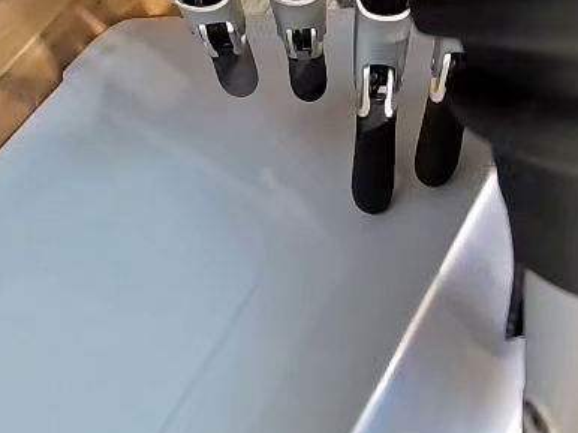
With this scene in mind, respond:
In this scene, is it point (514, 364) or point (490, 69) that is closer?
point (490, 69)

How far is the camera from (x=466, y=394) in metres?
0.12

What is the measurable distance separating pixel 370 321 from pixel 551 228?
0.253 ft

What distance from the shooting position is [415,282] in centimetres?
12.9

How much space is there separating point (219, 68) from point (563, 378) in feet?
0.43

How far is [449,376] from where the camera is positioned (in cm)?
12.2

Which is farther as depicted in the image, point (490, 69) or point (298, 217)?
point (298, 217)

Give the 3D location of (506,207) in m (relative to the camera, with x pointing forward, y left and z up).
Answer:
(0.067, -0.032, 0.001)

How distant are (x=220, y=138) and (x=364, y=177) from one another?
0.09 meters

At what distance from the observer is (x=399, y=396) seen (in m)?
0.12

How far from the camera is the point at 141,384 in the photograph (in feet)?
0.52

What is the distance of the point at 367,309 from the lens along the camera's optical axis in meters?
0.13

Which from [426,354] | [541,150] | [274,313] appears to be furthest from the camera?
[274,313]

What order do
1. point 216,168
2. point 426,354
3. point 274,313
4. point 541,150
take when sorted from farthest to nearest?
point 216,168 → point 274,313 → point 426,354 → point 541,150

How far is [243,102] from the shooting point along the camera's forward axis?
0.21 meters

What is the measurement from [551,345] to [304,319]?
0.08 meters

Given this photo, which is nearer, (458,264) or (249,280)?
(458,264)

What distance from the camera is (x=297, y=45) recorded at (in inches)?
5.98

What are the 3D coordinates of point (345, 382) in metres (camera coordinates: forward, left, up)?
(0.124, -0.015, -0.043)

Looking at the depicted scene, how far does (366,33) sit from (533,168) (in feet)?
0.25

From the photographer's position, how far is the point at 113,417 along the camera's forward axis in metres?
0.16

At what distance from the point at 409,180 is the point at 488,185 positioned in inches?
0.96

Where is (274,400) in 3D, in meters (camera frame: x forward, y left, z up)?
(0.131, 0.003, -0.050)
